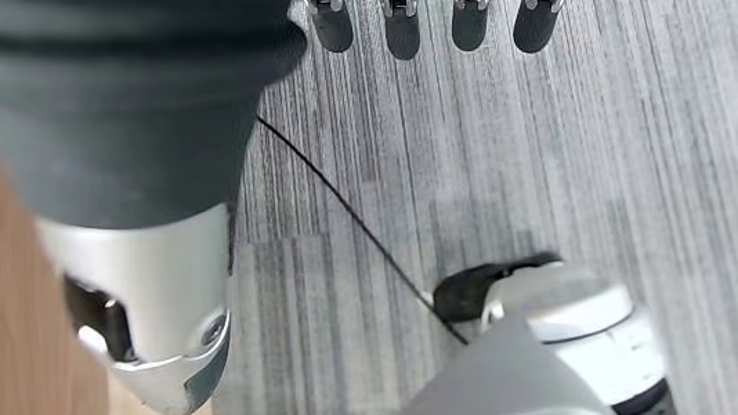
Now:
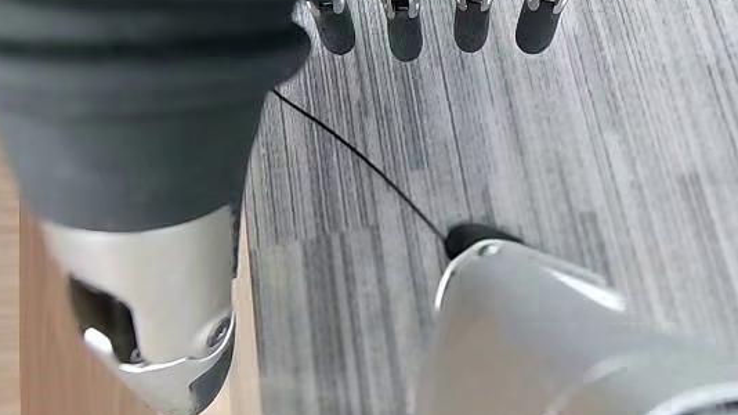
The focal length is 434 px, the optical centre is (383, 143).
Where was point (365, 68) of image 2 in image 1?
[322, 79]
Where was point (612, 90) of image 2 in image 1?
[554, 117]
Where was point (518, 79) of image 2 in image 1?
[469, 100]
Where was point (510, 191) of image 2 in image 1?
[454, 207]
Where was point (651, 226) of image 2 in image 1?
[579, 245]
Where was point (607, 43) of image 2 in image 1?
[552, 72]
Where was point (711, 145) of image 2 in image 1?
[638, 174]
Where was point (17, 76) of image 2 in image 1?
on the gripper
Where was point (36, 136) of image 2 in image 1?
on the gripper
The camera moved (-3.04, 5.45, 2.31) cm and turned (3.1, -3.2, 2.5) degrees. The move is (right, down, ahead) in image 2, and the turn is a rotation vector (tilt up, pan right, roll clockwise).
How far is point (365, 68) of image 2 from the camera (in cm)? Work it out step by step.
Same point in image 1: (322, 79)
Lens distortion: small
Without the rotation = (322, 79) rotated by (-3.1, 3.2, -2.5) degrees = (345, 105)
Parallax in y = 105 - 68 = 37 px
Pixels from centre = 105 - 143 = -38 px
Depth = (focal length * move down - pixels from centre * move ahead) / parallax = (434 * 5.45 - (-38) * 2.31) / 37 = (2365.3 - (-87.78)) / 37 = 2453.08 / 37 = 66.3 cm
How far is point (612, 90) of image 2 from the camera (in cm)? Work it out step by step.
Same point in image 1: (554, 117)
Lens distortion: small
Without the rotation = (554, 117) rotated by (-3.1, 3.2, -2.5) degrees = (581, 132)
Parallax in y = 132 - 90 = 42 px
Pixels from centre = 132 - 143 = -11 px
Depth = (focal length * move down - pixels from centre * move ahead) / parallax = (434 * 5.45 - (-11) * 2.31) / 42 = (2365.3 - (-25.41)) / 42 = 2390.71 / 42 = 56.9 cm
